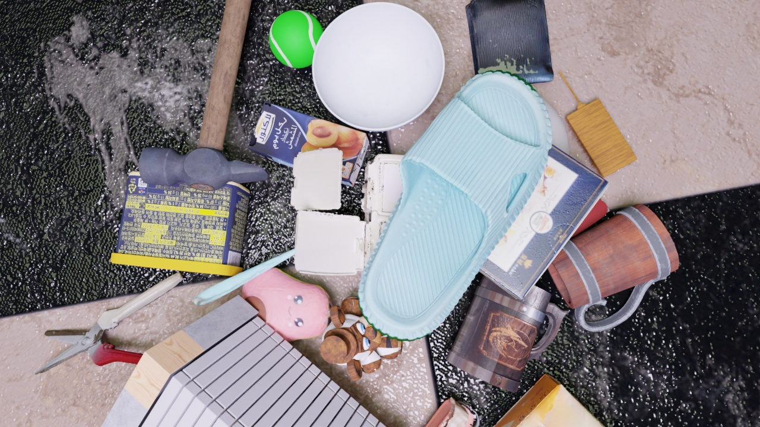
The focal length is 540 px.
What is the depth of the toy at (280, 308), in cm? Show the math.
Endpoints: (257, 276), (323, 333)
Physical size ~ 9.8 cm
Apparent size = sqrt((323 - 257)**2 + (333 - 276)**2) = 87 px
Distance from the camera = focal length * physical size / apparent size = 540 * 9.8 / 87 = 60.8 cm
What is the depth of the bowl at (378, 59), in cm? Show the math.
Endpoints: (311, 67), (444, 67)
Physical size ~ 15.3 cm
Apparent size = 444 - 311 = 133 px
Distance from the camera = focal length * physical size / apparent size = 540 * 15.3 / 133 = 62.1 cm
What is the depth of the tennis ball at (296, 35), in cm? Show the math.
Endpoints: (295, 10), (295, 68)
Physical size ~ 6.9 cm
Apparent size = 68 - 10 = 58 px
Distance from the camera = focal length * physical size / apparent size = 540 * 6.9 / 58 = 64.2 cm
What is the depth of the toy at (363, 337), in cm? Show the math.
Endpoints: (335, 305), (389, 358)
Physical size ~ 8.1 cm
Apparent size = sqrt((389 - 335)**2 + (358 - 305)**2) = 76 px
Distance from the camera = focal length * physical size / apparent size = 540 * 8.1 / 76 = 57.6 cm
